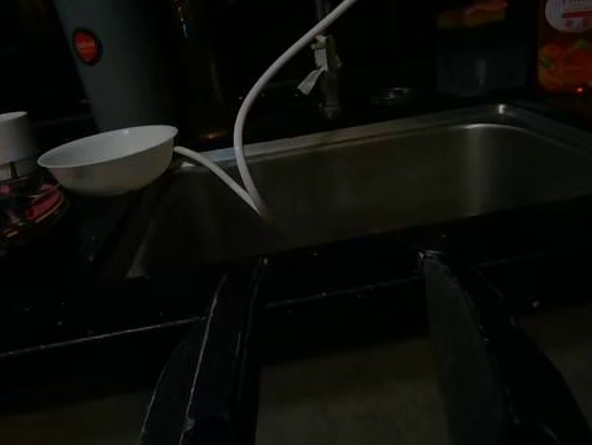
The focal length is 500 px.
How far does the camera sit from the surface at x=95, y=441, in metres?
0.378 m
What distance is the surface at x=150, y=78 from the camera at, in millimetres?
690 mm
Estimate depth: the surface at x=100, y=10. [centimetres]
63.3 cm
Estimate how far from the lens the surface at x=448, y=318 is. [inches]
3.6 in
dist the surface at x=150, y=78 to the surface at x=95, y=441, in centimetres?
48.2 cm
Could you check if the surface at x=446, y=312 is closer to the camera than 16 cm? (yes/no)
Yes
